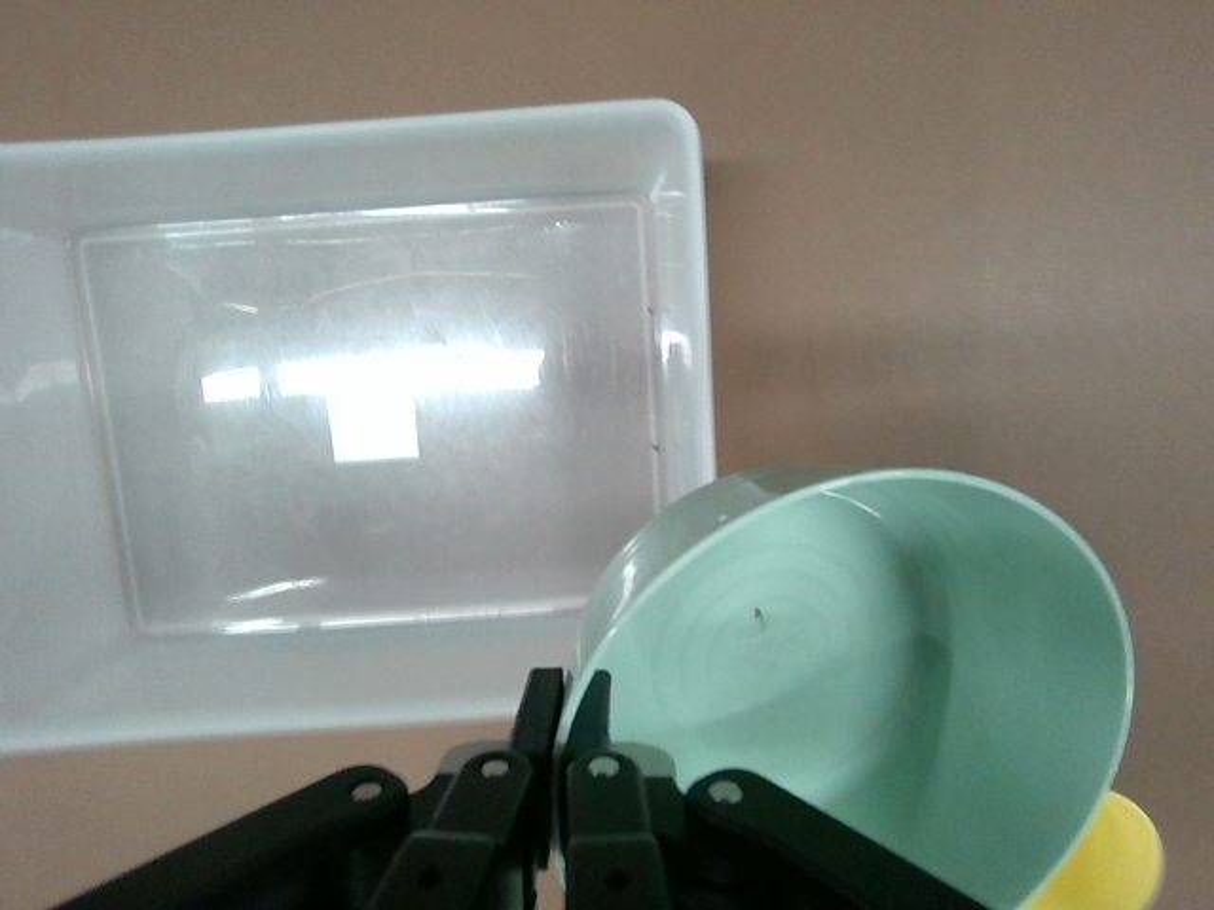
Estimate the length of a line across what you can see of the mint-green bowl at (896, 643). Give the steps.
True size ≈ 11.0 cm
Edge pixels: (622, 551), (1121, 744)
Size in the image = √((1121 - 622)² + (744 - 551)²) = 535 px
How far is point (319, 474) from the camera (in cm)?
39.2
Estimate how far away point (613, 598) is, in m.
0.15
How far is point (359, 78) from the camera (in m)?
0.37
